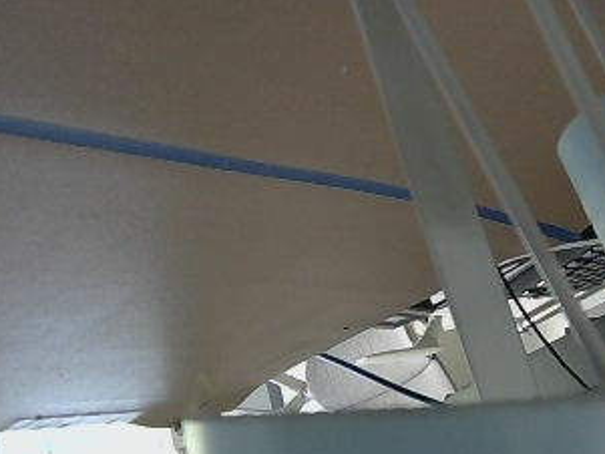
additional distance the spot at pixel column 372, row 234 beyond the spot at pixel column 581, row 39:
14.7 centimetres.
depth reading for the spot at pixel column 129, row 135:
34.2 centimetres.
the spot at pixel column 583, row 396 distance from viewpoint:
9.7 centimetres.
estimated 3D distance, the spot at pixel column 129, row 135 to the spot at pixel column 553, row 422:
26.8 centimetres.
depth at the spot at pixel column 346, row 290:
58.1 centimetres.
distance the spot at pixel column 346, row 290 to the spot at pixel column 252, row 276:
8.8 centimetres.
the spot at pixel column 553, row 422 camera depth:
9.4 centimetres.
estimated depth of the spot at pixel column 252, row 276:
51.4 centimetres.
